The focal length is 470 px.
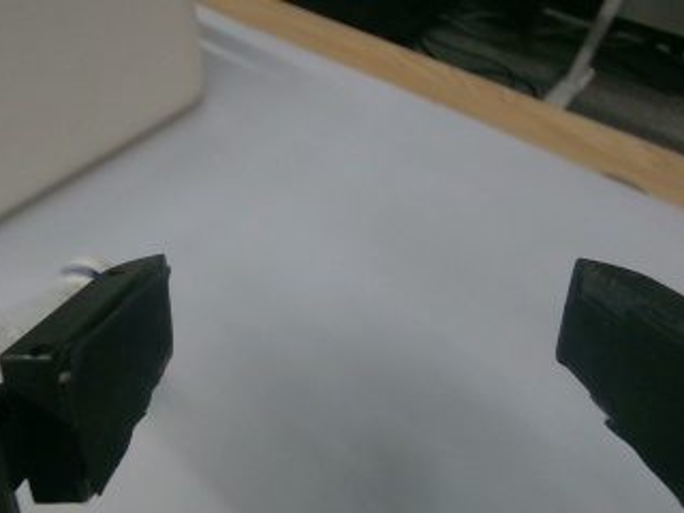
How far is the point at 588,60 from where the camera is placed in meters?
1.487

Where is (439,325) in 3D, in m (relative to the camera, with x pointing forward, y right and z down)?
(0.253, 0.052, 0.037)

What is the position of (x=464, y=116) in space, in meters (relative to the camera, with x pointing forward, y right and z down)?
(0.369, 0.096, -0.110)

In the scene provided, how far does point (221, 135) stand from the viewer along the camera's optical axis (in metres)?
0.332

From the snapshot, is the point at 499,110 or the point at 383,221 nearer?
the point at 383,221

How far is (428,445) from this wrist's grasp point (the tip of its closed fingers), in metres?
0.135

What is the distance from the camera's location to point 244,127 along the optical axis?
1.119 ft

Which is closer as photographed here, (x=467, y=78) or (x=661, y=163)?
(x=661, y=163)

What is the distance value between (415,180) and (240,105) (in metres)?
0.149

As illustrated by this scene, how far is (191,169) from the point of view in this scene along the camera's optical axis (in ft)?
1.010

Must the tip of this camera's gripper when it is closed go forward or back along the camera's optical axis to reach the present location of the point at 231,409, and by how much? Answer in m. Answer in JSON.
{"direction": "forward", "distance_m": 0.102}

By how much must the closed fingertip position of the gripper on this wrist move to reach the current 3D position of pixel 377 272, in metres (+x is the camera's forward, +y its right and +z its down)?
(0.158, 0.017, 0.003)

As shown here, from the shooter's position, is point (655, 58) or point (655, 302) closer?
point (655, 302)

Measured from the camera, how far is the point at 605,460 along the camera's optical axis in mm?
218

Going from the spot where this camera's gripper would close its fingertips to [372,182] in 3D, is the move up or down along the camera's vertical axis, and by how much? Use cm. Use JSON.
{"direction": "up", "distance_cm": 5.6}

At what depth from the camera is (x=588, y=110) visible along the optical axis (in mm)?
1501

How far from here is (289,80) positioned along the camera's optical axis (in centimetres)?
38.4

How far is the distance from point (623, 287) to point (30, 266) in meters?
0.281

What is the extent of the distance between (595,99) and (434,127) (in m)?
1.453

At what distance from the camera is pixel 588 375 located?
8.5 centimetres

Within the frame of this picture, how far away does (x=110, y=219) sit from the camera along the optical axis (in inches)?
10.88

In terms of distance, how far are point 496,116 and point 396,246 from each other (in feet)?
0.644

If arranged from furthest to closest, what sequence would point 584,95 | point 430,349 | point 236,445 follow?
point 584,95 → point 430,349 → point 236,445

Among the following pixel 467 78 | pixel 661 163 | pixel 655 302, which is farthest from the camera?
pixel 467 78

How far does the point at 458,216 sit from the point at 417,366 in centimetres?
11.0

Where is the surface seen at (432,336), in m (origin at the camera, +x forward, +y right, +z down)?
(0.249, 0.048, 0.042)

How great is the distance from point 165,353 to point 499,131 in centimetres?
33.3
